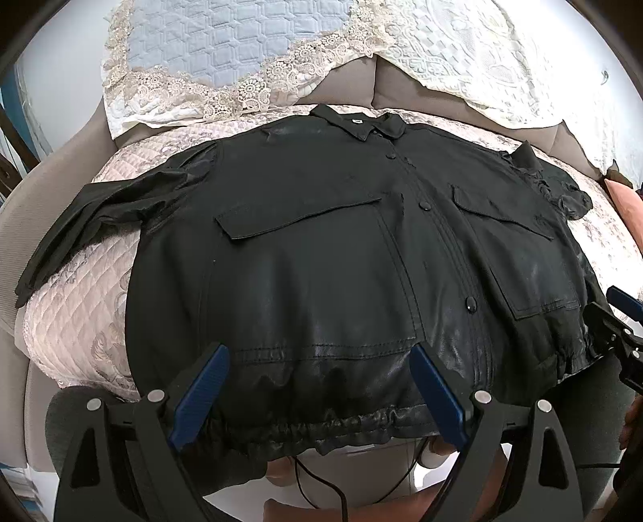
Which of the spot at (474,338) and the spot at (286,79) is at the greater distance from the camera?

The farther one is the spot at (286,79).

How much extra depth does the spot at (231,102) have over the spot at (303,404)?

The spot at (231,102) is 10.8 inches farther back.

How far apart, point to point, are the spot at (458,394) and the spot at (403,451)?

22.2 inches

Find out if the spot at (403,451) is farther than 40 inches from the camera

No.

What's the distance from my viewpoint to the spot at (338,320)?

Estimated at 6.8 inches.

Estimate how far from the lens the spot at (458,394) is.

Roughly 2.7 inches from the viewpoint.

